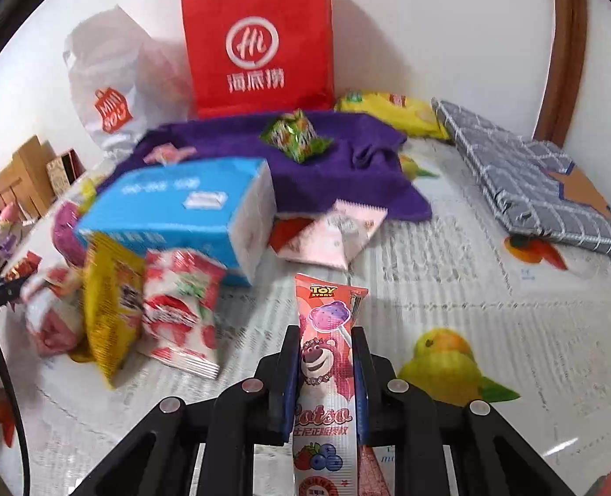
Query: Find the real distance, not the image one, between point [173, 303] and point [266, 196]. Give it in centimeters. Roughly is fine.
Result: 11 cm
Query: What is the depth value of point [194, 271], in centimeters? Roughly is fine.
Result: 15 cm from the camera.
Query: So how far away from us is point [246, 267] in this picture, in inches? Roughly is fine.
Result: Roughly 7 in from the viewpoint.
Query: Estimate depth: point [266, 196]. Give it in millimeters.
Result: That's 204 mm.
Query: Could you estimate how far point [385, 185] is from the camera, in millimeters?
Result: The depth is 217 mm.
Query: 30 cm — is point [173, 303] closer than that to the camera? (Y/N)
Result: Y.
